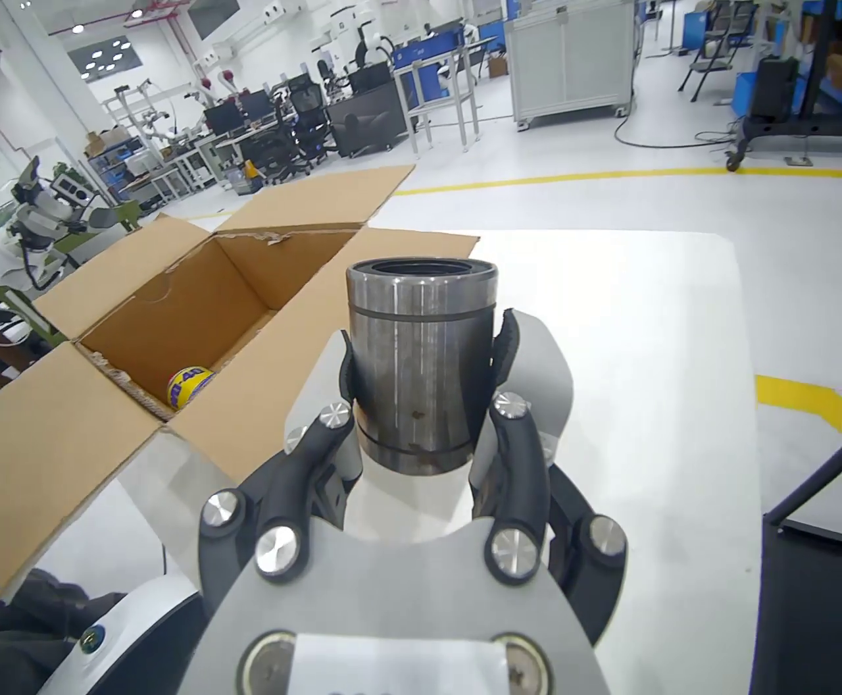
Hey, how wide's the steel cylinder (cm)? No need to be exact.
That'd be about 5 centimeters.
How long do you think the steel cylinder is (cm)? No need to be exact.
It comes to about 8 centimeters.
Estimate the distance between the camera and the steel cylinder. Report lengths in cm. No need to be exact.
10 centimeters, roughly.
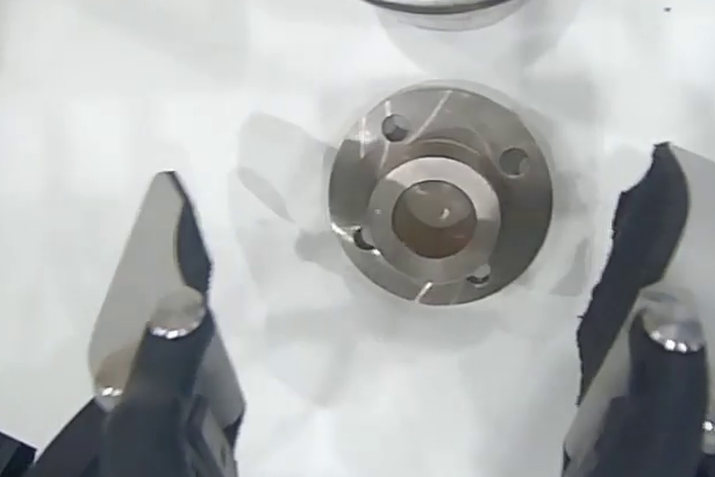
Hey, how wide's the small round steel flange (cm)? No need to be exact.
That'd be about 6 centimeters.
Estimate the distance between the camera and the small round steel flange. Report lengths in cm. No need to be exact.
14 centimeters, roughly.
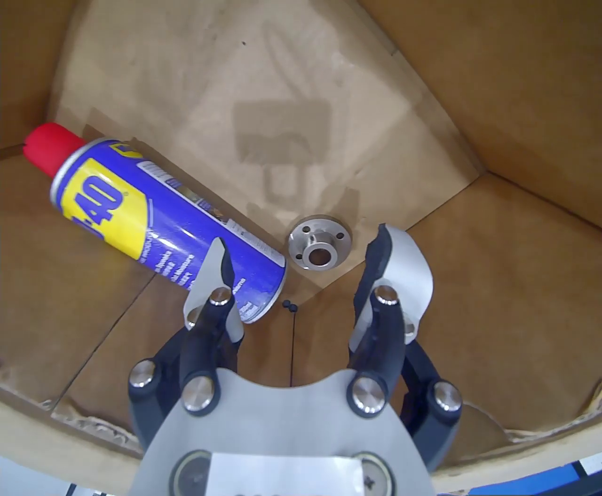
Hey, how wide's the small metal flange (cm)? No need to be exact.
That'd be about 6 centimeters.
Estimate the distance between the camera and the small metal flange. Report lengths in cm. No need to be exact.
19 centimeters, roughly.
